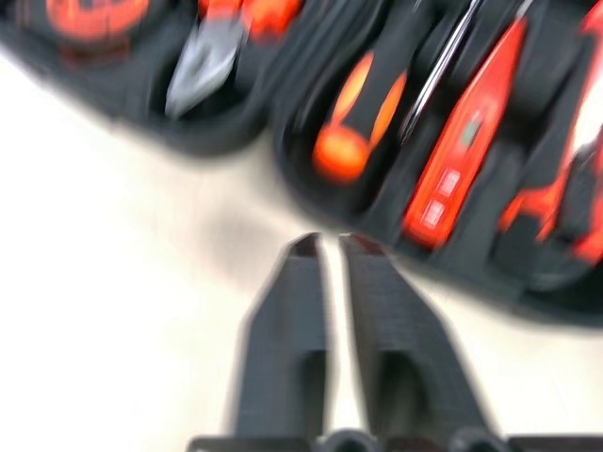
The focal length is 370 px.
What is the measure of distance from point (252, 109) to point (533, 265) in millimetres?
112

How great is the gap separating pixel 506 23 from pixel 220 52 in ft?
0.392

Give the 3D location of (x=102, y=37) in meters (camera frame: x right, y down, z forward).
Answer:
(-0.079, -0.075, 0.147)

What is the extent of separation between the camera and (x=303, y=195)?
13.5cm

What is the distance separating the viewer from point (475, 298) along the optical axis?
130 mm

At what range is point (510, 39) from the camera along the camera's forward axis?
0.500 ft

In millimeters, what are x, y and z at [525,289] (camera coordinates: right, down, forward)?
(73, 21, 123)

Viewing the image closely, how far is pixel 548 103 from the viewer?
0.146 metres

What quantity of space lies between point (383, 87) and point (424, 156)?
0.100 ft

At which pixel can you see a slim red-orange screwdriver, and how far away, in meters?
[463, 156], 0.137 meters

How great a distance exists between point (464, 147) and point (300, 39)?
0.246 feet

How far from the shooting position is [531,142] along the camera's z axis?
0.141 meters

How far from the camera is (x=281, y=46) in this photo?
144mm

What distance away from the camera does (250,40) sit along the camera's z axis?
0.149m

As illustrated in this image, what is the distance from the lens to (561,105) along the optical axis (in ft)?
0.477

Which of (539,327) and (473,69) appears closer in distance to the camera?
(539,327)
